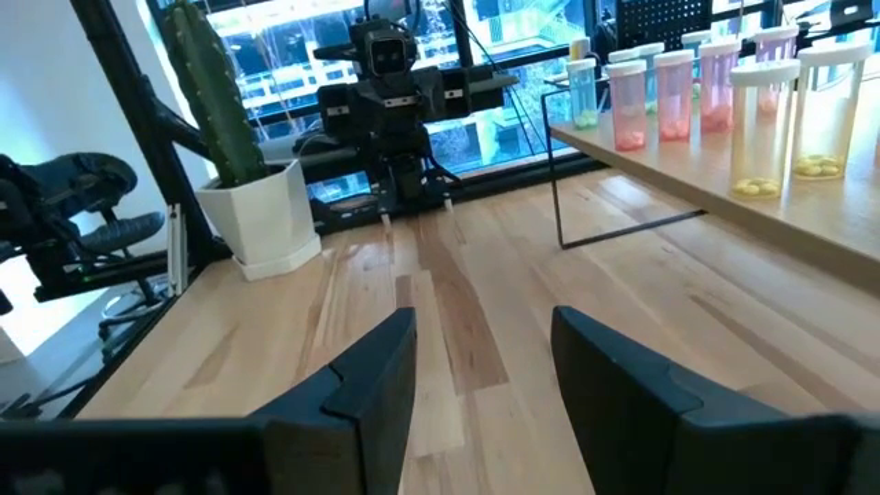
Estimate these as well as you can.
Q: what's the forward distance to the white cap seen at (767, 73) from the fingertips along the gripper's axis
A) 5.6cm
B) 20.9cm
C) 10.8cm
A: C
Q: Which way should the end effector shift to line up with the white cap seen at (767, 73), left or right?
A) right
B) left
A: A
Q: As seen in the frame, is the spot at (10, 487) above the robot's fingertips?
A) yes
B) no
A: B
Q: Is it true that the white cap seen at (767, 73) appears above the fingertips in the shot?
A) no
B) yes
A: B
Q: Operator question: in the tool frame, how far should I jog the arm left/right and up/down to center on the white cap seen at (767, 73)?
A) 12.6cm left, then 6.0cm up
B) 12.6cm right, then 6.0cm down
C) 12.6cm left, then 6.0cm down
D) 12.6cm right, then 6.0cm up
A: D
